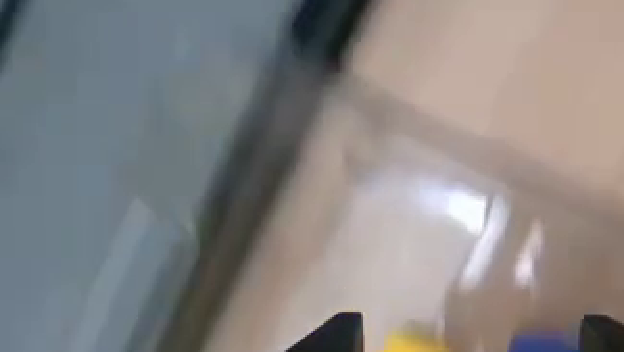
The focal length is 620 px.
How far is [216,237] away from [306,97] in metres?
0.07

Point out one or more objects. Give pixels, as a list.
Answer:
- clear bin (454, 235)

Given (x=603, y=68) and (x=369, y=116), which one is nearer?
(x=603, y=68)

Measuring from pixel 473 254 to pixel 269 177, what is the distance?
0.282 feet

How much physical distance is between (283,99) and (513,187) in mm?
93

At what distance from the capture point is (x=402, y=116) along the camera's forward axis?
244 mm

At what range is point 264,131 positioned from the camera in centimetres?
24.6

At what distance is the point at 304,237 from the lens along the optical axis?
254 mm

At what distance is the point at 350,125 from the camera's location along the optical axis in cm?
25.2

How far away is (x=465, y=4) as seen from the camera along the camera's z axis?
0.24 m

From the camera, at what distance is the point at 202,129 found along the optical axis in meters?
0.31

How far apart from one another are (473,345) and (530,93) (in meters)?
0.10

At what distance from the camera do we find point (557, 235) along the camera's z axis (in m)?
0.21

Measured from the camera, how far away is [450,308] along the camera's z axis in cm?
22.7

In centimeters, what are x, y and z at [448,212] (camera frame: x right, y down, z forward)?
(5.2, 1.4, 23.2)

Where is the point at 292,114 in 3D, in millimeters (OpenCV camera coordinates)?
(-6, -23, 251)

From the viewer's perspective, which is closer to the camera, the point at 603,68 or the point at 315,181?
the point at 603,68
